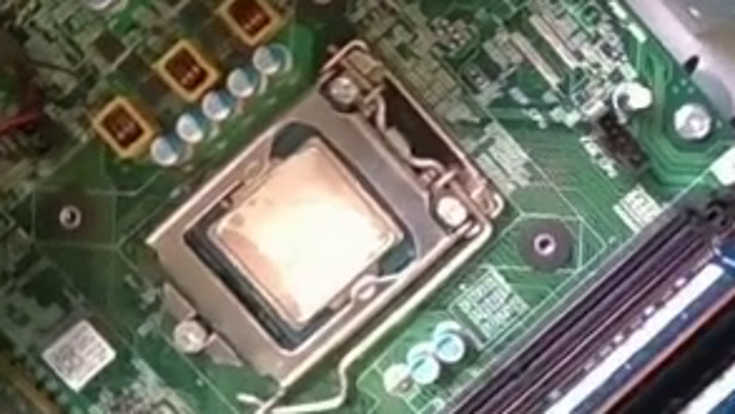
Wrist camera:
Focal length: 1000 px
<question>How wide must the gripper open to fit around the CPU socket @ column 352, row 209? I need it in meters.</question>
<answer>0.066</answer>
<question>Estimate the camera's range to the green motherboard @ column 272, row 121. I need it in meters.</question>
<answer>0.218</answer>
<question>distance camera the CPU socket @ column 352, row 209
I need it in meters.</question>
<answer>0.218</answer>
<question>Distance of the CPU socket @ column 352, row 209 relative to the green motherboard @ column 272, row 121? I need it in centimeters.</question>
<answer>2.6</answer>
